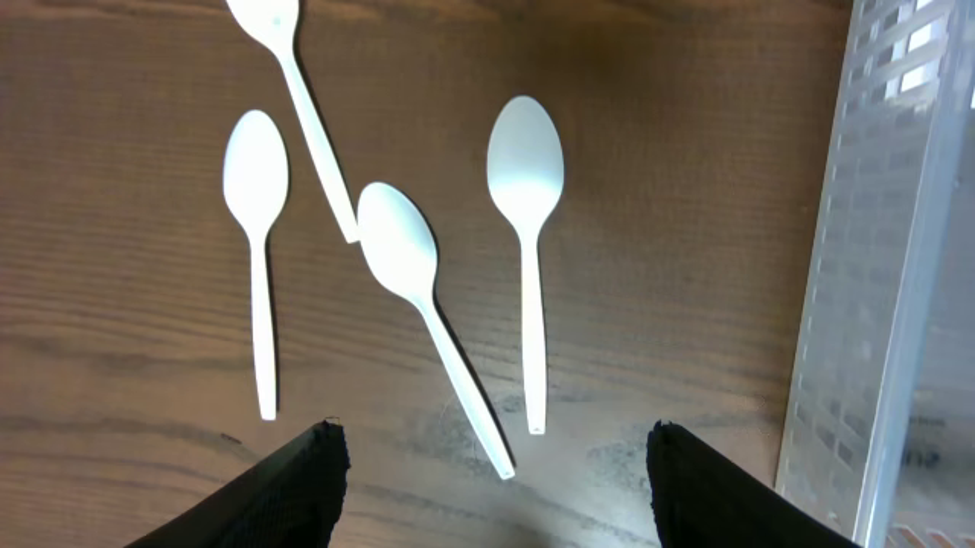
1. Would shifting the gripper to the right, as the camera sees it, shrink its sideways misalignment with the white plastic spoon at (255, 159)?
No
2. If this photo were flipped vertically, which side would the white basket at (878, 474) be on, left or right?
Right
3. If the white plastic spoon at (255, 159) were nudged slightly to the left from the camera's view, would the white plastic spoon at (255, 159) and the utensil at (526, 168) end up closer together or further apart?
Further apart
